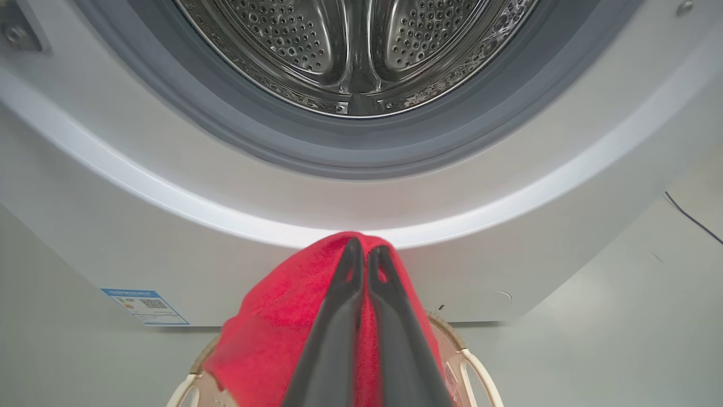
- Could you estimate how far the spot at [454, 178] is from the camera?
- 23.9 cm
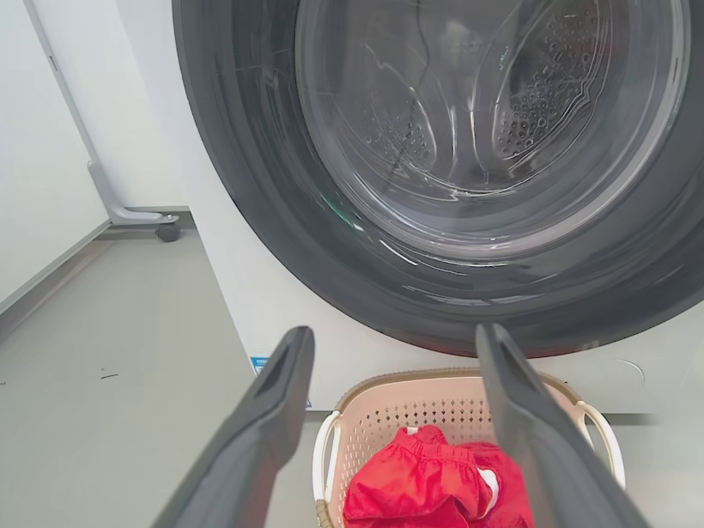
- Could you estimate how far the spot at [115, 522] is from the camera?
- 44.6 cm
